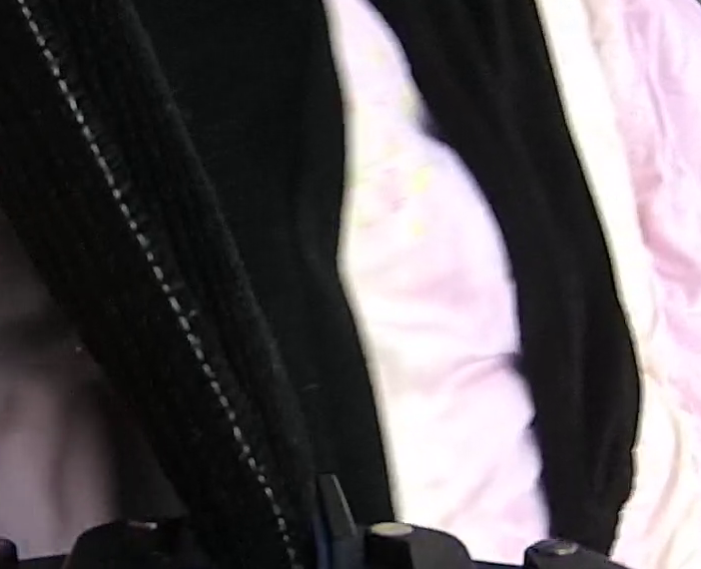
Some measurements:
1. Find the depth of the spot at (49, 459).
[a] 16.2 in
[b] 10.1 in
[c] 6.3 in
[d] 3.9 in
[c] 6.3 in
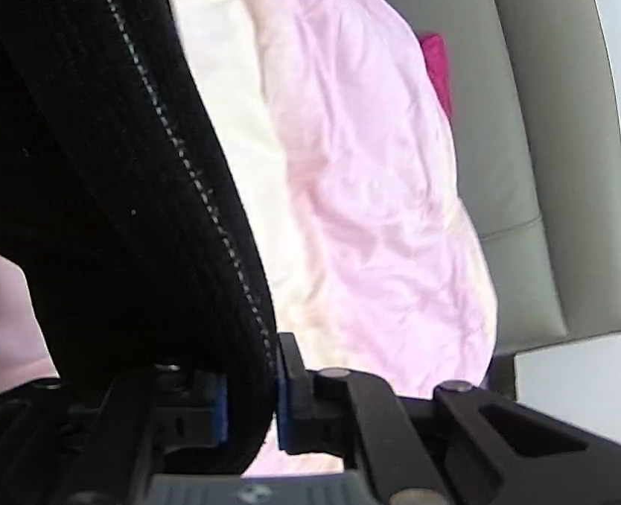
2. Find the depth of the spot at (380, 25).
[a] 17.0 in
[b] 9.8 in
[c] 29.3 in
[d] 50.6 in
[c] 29.3 in
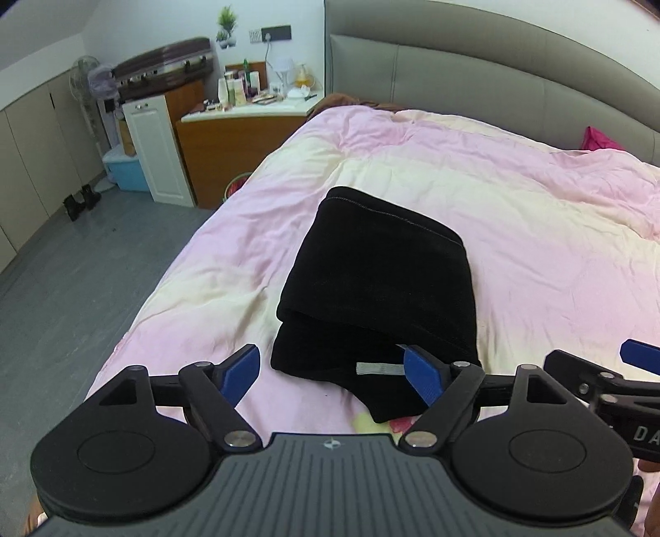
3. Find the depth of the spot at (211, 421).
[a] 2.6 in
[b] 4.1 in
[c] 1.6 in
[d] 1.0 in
[a] 2.6 in
